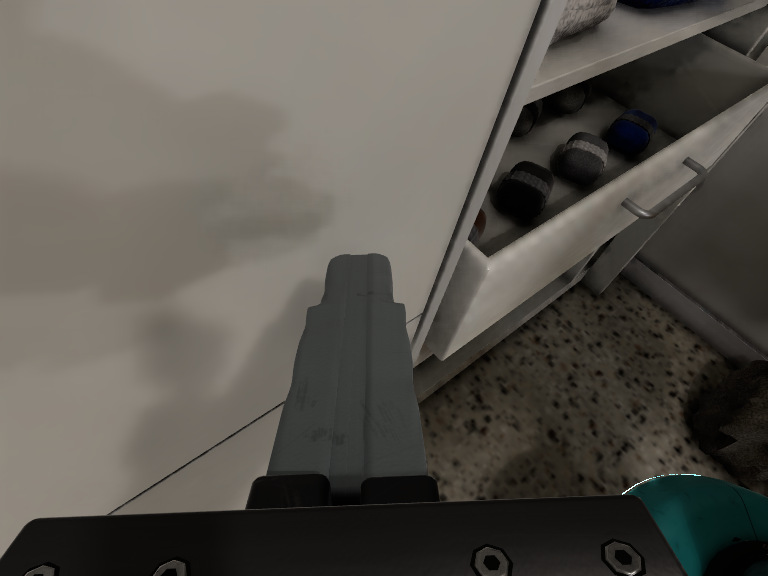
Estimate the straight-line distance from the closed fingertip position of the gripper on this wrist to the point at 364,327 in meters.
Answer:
0.05

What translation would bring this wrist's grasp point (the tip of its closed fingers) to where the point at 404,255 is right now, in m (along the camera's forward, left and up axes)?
(0.111, -0.021, 0.015)

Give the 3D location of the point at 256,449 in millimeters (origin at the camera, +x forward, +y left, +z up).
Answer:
(349, 97, -123)

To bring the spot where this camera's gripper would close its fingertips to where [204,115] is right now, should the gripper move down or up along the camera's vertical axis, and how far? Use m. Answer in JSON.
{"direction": "up", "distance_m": 0.044}

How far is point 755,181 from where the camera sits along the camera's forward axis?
966 mm

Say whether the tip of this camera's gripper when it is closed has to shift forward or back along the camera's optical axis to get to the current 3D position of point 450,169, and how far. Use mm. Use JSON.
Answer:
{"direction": "forward", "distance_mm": 73}

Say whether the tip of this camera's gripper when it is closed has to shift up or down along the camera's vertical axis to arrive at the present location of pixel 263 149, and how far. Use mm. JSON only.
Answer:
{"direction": "up", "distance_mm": 41}

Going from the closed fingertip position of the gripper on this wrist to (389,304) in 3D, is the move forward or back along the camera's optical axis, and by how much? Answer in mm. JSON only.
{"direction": "back", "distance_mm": 39}

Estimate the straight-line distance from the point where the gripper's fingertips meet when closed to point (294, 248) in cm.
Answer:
4.6

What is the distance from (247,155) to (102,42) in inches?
2.04

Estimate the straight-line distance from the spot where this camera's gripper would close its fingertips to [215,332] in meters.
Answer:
0.08

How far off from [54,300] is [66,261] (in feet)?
0.05

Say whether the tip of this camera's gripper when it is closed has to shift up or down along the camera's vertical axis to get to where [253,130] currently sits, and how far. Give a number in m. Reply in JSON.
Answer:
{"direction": "up", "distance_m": 0.044}

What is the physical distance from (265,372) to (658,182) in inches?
21.69

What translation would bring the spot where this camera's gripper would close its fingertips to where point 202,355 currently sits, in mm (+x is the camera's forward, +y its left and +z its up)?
(45, 75, -36)

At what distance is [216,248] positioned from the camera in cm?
16.9

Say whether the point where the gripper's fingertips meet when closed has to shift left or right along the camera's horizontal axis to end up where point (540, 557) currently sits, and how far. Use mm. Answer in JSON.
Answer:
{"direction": "right", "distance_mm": 27}

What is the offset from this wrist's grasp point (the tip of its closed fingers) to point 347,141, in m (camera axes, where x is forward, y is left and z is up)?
(0.007, 0.005, 0.051)

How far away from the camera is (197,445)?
27.7 cm

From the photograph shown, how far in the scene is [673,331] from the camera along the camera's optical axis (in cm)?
120.0
